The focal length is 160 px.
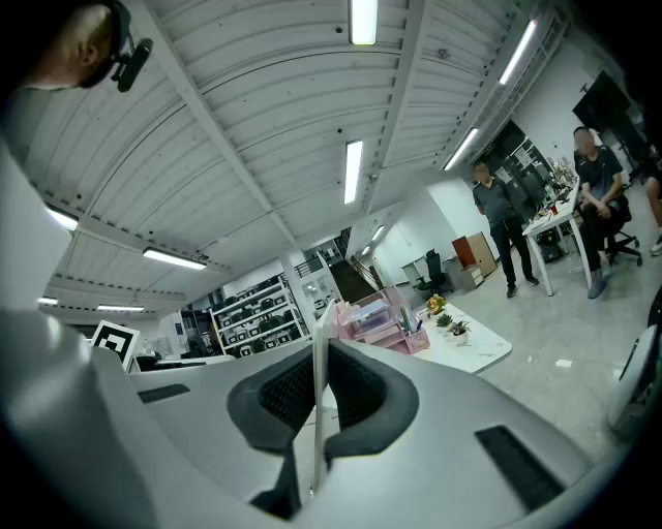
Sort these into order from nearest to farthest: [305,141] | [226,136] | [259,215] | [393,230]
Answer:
[226,136] < [305,141] < [259,215] < [393,230]

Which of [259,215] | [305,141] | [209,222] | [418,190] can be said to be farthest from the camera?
[418,190]

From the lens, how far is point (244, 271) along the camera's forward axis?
3.782 meters

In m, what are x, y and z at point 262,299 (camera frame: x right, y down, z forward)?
(-1.630, 0.899, 3.575)

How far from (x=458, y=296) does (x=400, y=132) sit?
3178mm

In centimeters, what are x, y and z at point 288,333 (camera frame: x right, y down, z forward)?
(-88.7, 153.2, 313.7)

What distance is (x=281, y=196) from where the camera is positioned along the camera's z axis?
2388 mm

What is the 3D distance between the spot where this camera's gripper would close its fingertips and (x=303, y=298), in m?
3.620

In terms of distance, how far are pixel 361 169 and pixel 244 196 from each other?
2016 mm

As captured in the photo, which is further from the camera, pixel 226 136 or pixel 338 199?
pixel 338 199

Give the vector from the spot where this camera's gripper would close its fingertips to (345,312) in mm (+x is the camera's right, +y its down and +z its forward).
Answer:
(99, 224, 726)

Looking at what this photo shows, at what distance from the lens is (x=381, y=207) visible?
404.1 cm

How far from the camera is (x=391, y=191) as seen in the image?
368.2cm

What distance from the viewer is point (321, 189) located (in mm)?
2633

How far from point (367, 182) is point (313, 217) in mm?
1387

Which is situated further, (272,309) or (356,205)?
(356,205)

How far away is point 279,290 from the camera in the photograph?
11.561ft

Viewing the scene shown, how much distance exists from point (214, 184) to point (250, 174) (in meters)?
0.484

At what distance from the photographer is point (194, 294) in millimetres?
3781

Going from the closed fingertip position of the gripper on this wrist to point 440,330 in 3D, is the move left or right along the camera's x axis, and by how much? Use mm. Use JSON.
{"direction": "right", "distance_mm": 485}

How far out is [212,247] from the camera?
2648 millimetres

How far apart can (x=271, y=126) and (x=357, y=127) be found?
111.5 cm

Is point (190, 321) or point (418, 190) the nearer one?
point (418, 190)

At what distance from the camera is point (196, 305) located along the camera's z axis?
6.170m

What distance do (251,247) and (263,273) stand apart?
2516 millimetres

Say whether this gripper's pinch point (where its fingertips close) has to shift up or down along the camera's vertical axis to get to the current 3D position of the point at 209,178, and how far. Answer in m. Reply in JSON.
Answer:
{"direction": "up", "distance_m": 1.051}

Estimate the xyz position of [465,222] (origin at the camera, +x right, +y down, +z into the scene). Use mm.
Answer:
(3126, -908, 2848)
